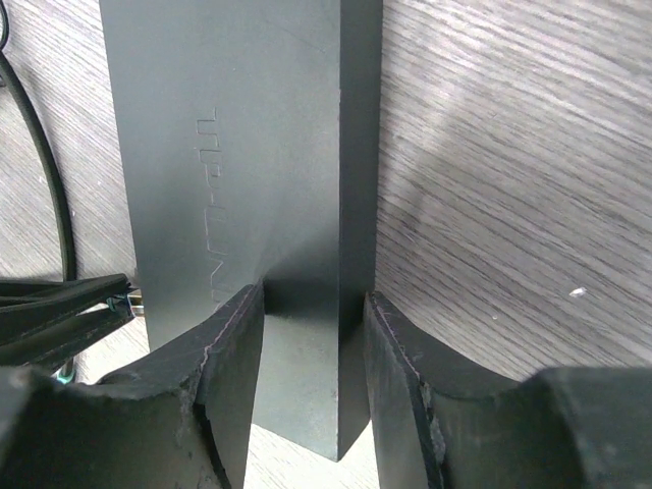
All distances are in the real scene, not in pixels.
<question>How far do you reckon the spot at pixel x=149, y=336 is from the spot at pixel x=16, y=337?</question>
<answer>5.1 cm.</answer>
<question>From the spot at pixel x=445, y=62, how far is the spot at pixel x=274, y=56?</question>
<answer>4.8 cm.</answer>
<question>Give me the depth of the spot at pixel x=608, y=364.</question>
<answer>12.2 cm.</answer>
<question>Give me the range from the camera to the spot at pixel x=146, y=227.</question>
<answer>17.2 cm.</answer>
